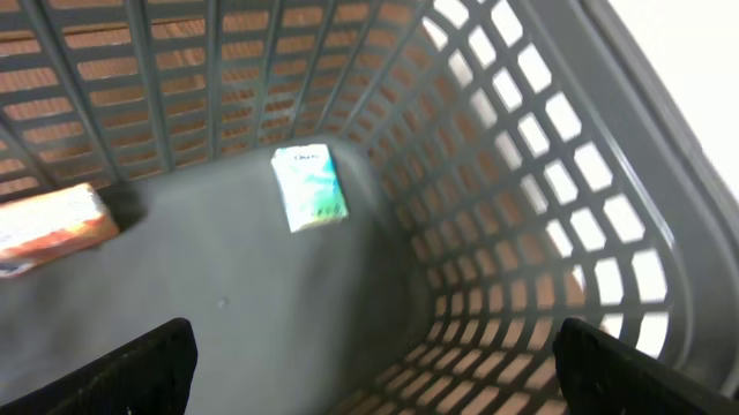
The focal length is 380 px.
The left/right displacement of the green packet at [314, 201] relative to the tool tip is 0.052 metres to the left.
The green packet at [314, 201] lies ahead of the gripper tips, along the gripper axis, by 0.236 metres.
